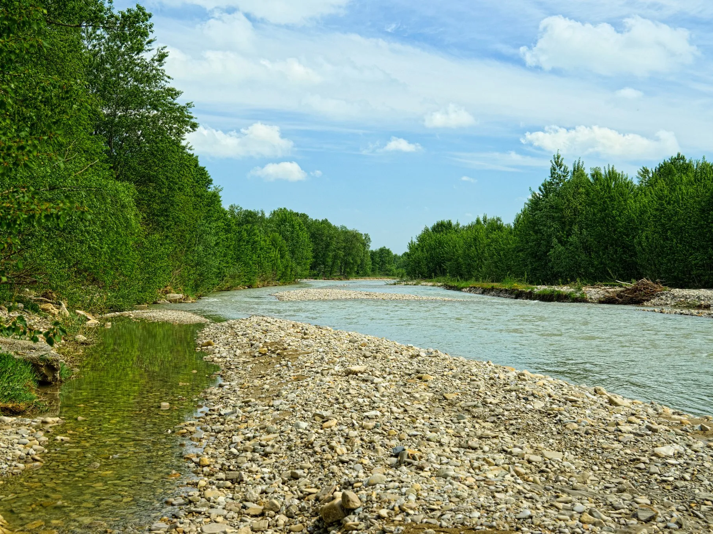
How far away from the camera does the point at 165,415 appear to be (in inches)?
438

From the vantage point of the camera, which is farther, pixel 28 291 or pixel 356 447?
pixel 28 291

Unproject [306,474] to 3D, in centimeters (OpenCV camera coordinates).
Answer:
(-71, 298, 773)

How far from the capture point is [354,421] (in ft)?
31.6

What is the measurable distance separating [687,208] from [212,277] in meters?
45.9

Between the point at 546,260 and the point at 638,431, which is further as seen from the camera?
the point at 546,260

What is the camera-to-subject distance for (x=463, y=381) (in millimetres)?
12467

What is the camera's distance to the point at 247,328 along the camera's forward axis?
2374 centimetres

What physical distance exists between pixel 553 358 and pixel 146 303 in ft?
106

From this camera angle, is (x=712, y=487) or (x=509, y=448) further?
(x=509, y=448)

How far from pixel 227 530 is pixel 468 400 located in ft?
20.3

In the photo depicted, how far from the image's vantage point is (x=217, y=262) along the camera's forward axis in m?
56.2

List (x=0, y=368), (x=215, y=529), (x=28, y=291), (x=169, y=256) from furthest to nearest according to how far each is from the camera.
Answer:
(x=169, y=256) > (x=28, y=291) > (x=0, y=368) > (x=215, y=529)

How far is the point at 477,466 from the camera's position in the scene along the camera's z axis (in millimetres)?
7531

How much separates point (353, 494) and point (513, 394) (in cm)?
597

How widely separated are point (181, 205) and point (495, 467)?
128 ft

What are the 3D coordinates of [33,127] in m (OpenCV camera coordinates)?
(-9.97, -4.30, 16.92)

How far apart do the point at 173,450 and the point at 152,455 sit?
0.37 meters

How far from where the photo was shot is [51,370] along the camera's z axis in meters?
13.3

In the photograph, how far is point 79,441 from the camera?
31.0 feet

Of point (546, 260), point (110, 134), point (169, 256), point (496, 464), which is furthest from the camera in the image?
point (546, 260)

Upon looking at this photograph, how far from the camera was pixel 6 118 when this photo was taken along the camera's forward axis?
7555mm

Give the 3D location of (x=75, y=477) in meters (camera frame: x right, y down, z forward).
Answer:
(-4.06, 3.05, 7.88)
